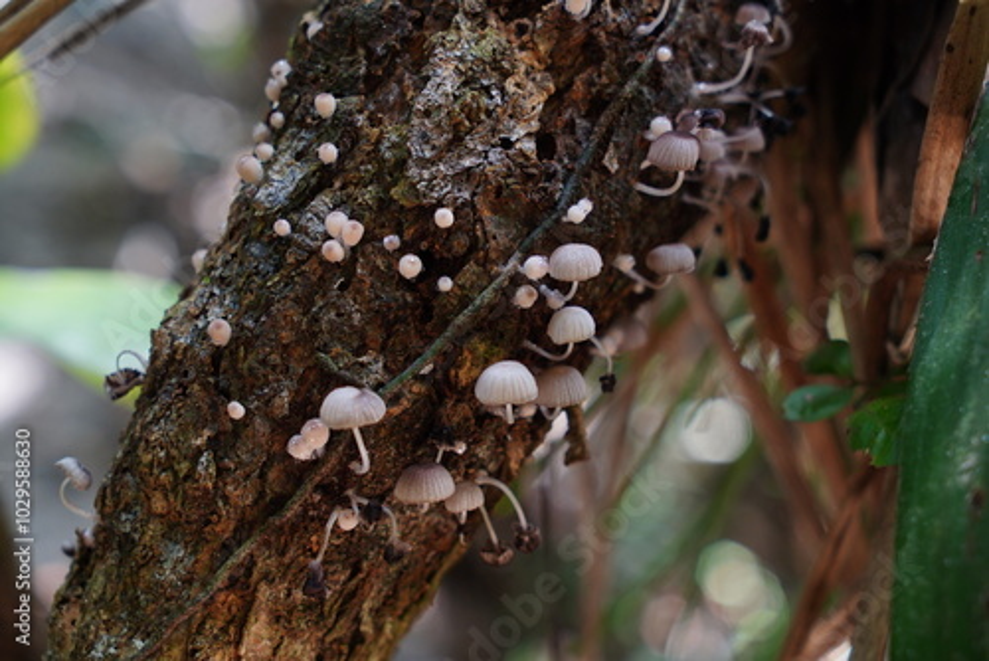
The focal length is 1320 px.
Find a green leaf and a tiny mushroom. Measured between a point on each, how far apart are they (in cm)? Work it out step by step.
Green leaf: at (815, 402), depth ≈ 30.0 cm
Tiny mushroom: at (353, 416), depth ≈ 23.8 cm
Difference in the image plane ≈ 9.9 cm
Depth difference = 30.0 - 23.8 = 6.2 cm
Total distance = √(difference in the image plane² + depth difference²) = √(9.9² + 6.2²) = 11.7 cm
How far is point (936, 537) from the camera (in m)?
0.200
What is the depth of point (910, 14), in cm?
30.5
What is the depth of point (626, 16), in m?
0.269
